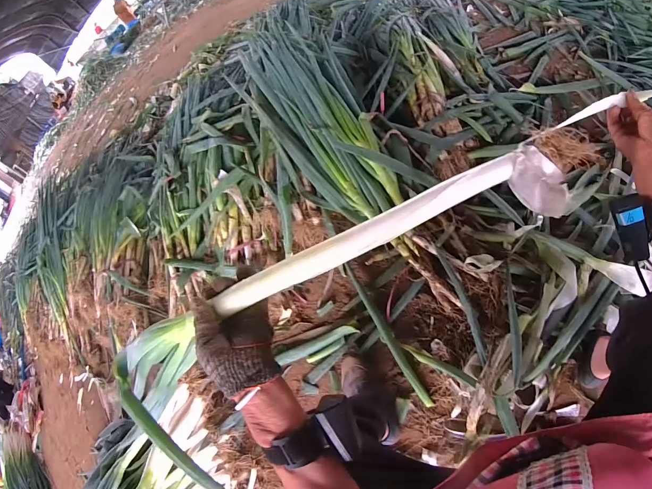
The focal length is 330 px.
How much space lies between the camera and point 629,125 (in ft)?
0.807

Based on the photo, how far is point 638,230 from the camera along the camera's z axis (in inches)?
8.40

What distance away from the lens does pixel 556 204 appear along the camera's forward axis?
0.330m

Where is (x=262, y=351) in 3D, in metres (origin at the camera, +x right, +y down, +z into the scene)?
(-0.061, 0.097, 0.289)

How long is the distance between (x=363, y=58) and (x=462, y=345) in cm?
100.6

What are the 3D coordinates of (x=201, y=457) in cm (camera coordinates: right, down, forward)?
(-40.5, 62.3, 78.5)

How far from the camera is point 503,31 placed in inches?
38.87

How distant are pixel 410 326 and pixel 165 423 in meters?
0.789

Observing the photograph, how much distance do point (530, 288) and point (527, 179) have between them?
46.8cm

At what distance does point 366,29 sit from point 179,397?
1.443 metres

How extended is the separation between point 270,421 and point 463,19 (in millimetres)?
1460

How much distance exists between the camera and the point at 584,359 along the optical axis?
0.509 meters

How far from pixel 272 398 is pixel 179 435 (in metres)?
0.779

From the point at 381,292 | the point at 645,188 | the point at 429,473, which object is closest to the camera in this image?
the point at 645,188

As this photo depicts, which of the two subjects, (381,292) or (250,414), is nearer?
(250,414)

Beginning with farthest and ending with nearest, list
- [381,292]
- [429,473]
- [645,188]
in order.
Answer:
1. [381,292]
2. [429,473]
3. [645,188]

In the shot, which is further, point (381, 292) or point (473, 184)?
point (381, 292)

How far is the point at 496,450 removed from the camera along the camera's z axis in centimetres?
31.9

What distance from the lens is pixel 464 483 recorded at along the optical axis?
302mm

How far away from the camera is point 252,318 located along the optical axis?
31.5 centimetres

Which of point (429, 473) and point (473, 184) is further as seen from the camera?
point (429, 473)

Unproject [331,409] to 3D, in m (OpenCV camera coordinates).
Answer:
(0.000, 0.155, 0.283)

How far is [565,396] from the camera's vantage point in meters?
0.513
